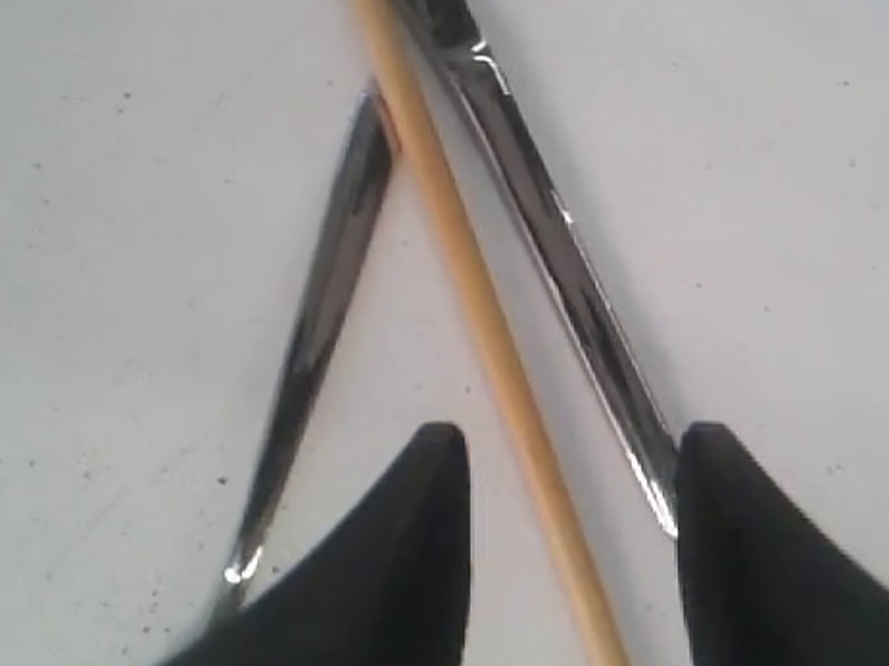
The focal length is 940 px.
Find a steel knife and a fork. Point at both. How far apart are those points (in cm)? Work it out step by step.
Steel knife: at (525, 187), depth ≈ 19.0 cm
Fork: at (325, 302), depth ≈ 17.4 cm
Difference in the image plane ≈ 4.2 cm
Depth difference = 19.0 − 17.4 = 1.6 cm
Distance = √(difference in the image plane² + depth difference²) = √(4.2² + 1.6²) = 4.5 cm
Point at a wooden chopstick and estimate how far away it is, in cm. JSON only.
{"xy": [454, 235], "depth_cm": 18.3}
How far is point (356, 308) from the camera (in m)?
0.176
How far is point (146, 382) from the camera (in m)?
0.162
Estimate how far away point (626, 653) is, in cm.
19.5
